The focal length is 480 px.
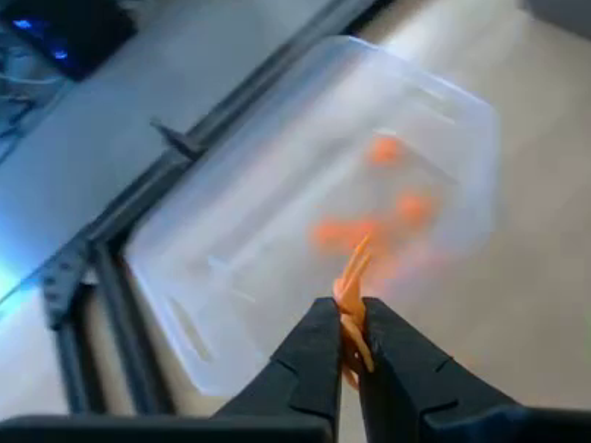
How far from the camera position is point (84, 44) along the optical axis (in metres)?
2.827

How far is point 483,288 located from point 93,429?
265 mm

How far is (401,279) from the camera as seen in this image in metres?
0.293

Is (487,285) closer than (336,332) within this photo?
No

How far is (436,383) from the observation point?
0.216 feet

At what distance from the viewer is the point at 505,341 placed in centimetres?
24.9

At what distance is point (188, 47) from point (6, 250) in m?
1.342

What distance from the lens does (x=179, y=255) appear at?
39.8cm

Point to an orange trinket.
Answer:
(351, 285)

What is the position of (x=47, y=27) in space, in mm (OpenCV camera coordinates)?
(-1376, -1077, 2696)

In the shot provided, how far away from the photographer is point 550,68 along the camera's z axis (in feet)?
1.031

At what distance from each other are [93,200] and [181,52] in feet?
2.815

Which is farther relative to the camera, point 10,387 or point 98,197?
point 98,197

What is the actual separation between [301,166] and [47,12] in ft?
9.437

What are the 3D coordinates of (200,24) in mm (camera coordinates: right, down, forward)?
(-480, -994, 2447)

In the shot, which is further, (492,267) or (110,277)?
(110,277)

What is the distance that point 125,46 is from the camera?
275.3 centimetres

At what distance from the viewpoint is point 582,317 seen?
0.237m
